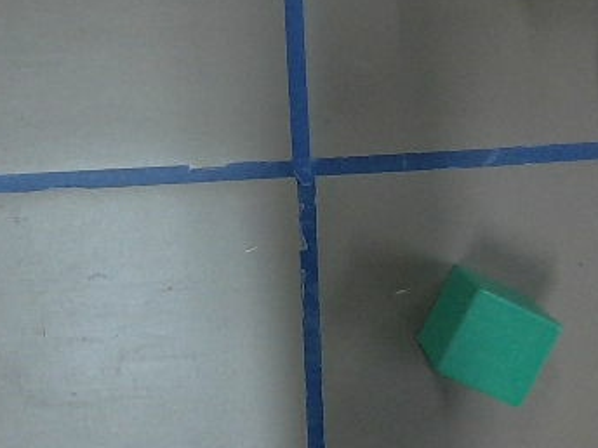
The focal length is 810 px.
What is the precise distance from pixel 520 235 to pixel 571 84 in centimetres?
8.7

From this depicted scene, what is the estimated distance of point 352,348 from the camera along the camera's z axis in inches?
18.37

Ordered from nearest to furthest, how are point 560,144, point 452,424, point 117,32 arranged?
point 117,32 → point 560,144 → point 452,424

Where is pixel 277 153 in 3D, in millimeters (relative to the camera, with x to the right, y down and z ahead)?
(-12, -39, 440)

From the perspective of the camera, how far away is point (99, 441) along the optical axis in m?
0.468

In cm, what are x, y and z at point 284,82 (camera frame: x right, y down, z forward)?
(-0.8, -7.7, 43.2)

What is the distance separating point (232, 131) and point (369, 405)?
0.178m

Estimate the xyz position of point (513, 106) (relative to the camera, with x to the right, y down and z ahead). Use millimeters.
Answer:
(117, -64, 444)

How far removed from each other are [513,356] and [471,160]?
0.108 metres

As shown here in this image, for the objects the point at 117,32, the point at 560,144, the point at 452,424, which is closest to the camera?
the point at 117,32

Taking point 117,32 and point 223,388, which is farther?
point 223,388

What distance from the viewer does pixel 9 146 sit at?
429 mm

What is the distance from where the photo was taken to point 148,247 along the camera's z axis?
1.463 feet

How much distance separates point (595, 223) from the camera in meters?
0.461

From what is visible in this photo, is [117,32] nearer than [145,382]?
Yes

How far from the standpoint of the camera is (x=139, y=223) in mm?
442

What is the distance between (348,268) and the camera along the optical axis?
457 millimetres

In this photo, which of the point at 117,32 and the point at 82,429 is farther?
the point at 82,429

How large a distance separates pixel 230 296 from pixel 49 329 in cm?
10.4

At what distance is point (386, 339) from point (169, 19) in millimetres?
216

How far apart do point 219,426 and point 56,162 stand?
178 millimetres

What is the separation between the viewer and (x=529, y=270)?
46.4cm

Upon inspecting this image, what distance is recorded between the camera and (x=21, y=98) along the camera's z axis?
42.4 cm
